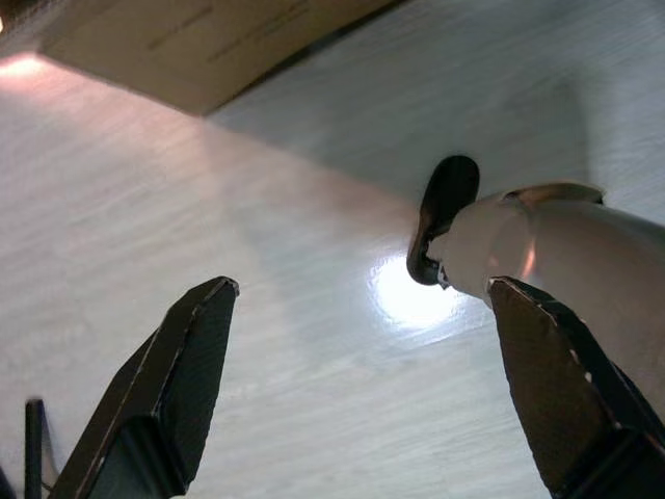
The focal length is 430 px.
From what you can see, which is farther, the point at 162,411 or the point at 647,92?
the point at 647,92

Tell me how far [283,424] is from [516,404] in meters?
0.636

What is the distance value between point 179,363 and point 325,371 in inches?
23.56

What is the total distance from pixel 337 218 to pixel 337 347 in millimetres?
197

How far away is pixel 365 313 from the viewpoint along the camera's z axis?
2.060 feet

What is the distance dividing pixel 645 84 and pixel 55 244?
851 millimetres

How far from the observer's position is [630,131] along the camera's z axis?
544 millimetres

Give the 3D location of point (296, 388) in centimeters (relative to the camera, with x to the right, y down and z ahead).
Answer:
(-6.2, 21.9, 65.4)

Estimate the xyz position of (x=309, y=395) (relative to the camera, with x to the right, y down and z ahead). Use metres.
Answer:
(-0.043, 0.231, 0.655)

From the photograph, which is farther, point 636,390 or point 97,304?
point 97,304

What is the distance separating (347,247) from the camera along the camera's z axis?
607 millimetres

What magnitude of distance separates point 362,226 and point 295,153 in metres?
0.137

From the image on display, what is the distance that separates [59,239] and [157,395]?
2.236 ft

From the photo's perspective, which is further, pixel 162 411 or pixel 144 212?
pixel 144 212

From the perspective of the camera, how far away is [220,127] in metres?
0.580

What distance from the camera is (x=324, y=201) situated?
1.946ft

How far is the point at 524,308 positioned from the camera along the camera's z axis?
9.2 centimetres

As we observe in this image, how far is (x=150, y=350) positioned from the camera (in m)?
0.075

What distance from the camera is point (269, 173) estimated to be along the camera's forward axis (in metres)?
0.588

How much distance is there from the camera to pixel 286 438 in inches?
26.34

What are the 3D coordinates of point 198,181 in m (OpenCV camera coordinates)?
(-0.195, -0.094, 0.596)
